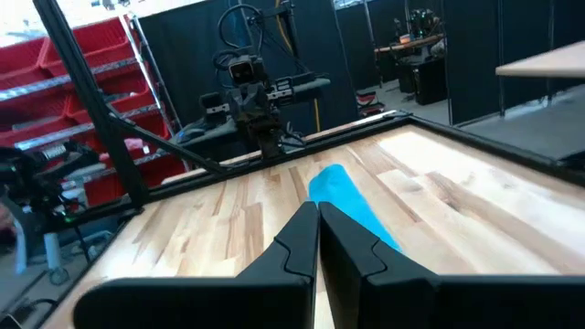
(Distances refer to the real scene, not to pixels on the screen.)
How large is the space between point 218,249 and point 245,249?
50mm

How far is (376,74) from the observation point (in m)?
4.213

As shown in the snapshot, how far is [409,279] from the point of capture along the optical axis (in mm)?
56

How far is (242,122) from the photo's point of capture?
72.2 cm

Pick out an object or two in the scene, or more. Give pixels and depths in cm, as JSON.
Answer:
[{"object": "roll", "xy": [352, 206], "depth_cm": 41.0}]

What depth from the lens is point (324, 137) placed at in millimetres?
814

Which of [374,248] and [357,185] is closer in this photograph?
[374,248]

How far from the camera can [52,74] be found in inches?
87.64

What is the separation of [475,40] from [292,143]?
2.379 meters

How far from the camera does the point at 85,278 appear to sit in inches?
19.28

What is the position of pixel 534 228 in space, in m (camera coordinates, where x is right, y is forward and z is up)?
(0.267, 0.323, -0.070)

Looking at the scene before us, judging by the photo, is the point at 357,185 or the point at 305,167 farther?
the point at 305,167

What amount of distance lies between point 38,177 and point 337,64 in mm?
2047

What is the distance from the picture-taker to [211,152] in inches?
49.22

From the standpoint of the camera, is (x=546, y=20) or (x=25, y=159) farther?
(x=546, y=20)

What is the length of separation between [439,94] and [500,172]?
3.911 metres

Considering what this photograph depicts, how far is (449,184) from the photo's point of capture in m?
0.448

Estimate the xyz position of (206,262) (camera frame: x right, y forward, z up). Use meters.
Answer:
(-0.126, 0.432, -0.142)
